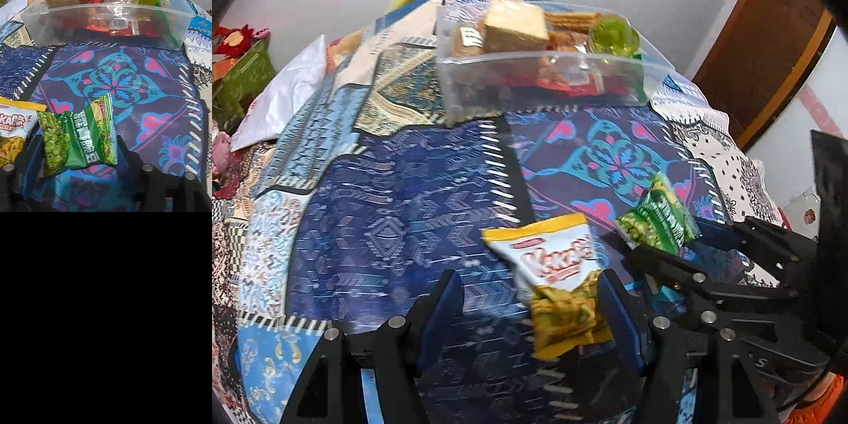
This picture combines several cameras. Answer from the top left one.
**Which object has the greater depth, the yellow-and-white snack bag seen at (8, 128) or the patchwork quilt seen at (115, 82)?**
patchwork quilt

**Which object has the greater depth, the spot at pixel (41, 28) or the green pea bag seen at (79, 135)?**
spot at pixel (41, 28)

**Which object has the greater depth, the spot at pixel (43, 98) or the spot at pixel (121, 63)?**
spot at pixel (121, 63)

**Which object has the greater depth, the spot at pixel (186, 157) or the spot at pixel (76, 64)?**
spot at pixel (76, 64)

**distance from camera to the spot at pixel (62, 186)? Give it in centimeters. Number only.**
10.3

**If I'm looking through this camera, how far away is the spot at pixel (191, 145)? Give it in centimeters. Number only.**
12.0

